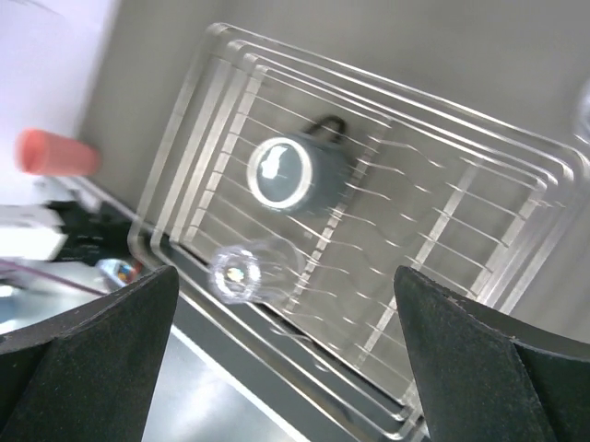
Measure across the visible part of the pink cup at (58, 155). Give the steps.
True span ≈ 6.8 cm
Endpoints: (58, 135), (58, 175)
Span in the image = 175 − 135 = 40 px
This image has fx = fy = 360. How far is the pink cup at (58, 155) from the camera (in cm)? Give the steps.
Distance = focal length × true span ÷ span in the image = 360 × 6.8 ÷ 40 = 61.2 cm
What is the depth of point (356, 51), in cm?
45.3
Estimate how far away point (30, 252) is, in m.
0.480
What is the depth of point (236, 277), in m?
0.400
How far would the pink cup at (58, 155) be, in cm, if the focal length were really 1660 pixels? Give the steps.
Distance = focal length × true span ÷ span in the image = 1660 × 6.8 ÷ 40 = 282.2 cm
